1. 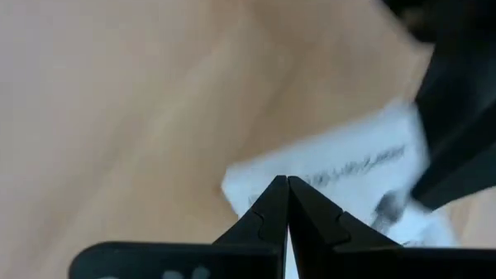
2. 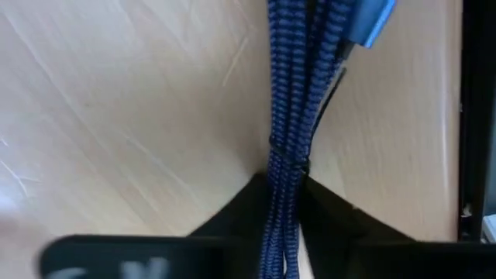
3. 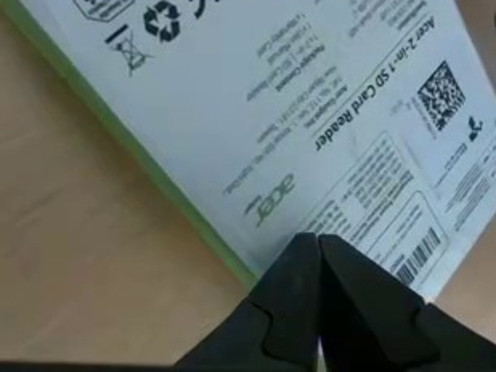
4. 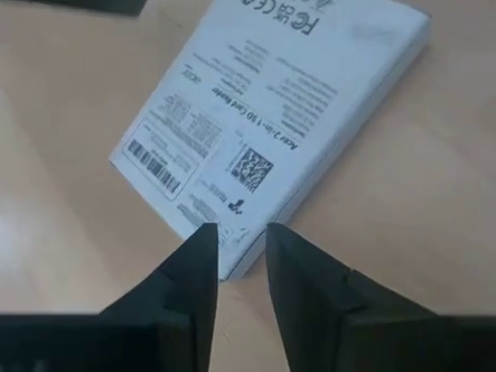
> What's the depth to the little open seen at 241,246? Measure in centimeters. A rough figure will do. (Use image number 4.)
13 centimetres.
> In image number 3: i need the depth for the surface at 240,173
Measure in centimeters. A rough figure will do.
10 centimetres.
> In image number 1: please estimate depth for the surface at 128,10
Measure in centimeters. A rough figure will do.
13 centimetres.
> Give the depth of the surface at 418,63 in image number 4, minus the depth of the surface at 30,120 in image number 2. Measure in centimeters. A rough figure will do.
5 centimetres.
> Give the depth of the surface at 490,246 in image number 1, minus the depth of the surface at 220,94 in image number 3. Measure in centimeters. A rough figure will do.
15 centimetres.
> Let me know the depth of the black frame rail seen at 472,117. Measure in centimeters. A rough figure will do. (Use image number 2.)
8 centimetres.
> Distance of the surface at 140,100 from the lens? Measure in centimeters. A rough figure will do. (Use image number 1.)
13 centimetres.
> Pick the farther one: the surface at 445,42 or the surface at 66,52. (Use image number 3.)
The surface at 445,42.
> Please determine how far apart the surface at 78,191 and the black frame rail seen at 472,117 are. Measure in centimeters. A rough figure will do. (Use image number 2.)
15 centimetres.
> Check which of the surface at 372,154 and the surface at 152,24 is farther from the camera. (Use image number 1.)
The surface at 152,24.
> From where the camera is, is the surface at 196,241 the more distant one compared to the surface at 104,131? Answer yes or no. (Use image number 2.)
No.
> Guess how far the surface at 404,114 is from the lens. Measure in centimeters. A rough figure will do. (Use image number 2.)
8 centimetres.
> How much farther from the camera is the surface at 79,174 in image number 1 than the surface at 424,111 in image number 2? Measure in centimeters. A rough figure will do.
3 centimetres.
